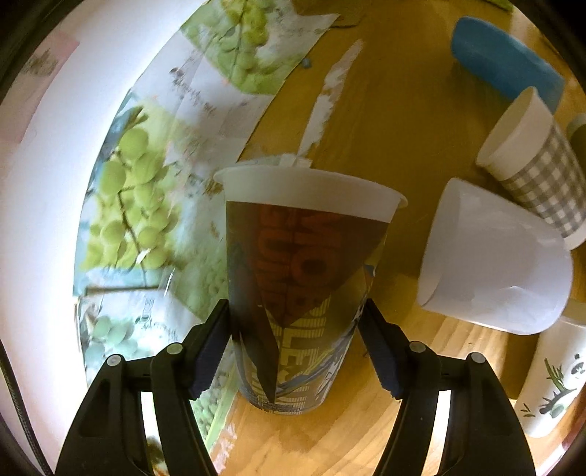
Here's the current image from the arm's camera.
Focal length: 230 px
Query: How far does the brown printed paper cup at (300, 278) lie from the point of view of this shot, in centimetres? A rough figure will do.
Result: 7 cm
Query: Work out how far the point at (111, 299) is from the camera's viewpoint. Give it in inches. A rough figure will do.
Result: 6 in
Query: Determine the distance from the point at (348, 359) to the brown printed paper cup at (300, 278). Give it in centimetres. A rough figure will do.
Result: 9 cm
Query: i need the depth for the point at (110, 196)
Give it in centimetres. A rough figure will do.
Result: 12 cm
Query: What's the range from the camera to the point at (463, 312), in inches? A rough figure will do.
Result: 3 in
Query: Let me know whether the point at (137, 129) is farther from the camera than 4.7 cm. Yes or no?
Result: Yes
